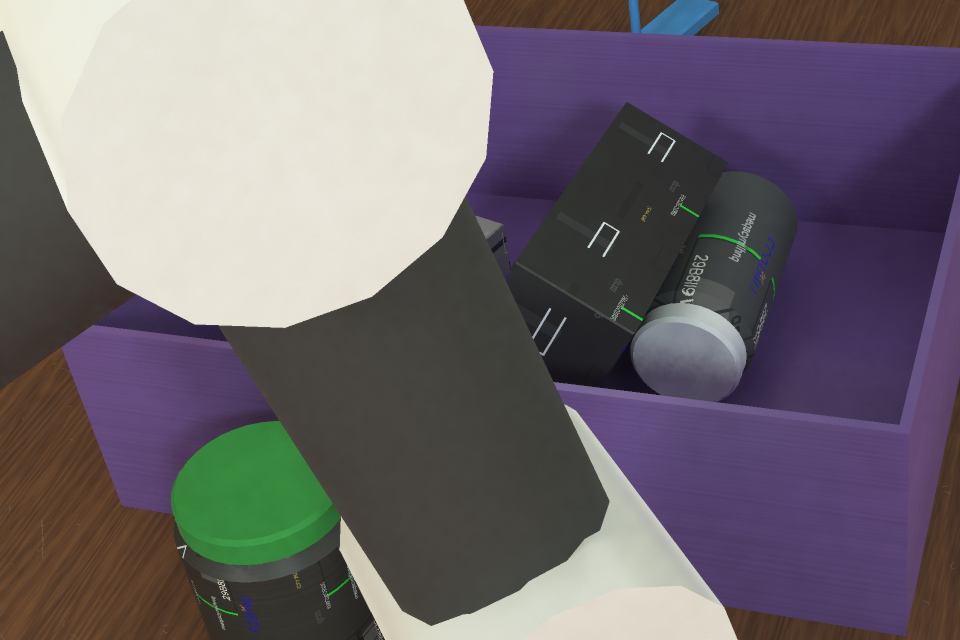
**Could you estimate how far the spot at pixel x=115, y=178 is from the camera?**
The distance between the lens and the spot at pixel x=115, y=178 is 36.5 cm.

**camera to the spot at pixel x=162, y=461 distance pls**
The distance from the camera to the spot at pixel x=162, y=461 is 84.0 cm.

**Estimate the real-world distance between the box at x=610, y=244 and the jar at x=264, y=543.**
A string stretched from the box at x=610, y=244 to the jar at x=264, y=543 would measure 21.9 cm.

